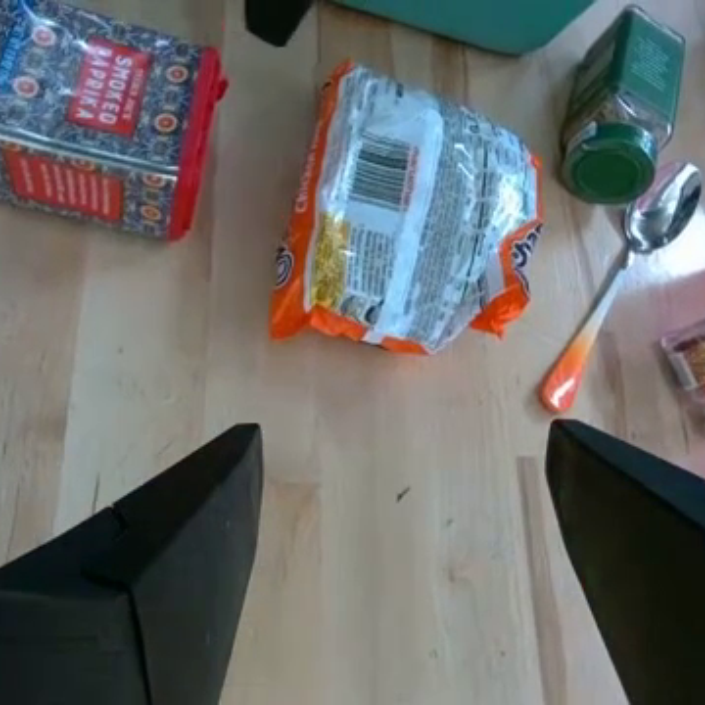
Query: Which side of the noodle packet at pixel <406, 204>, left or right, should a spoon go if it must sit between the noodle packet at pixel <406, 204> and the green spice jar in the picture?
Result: Right
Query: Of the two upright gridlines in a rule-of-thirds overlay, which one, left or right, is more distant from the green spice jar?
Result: Left
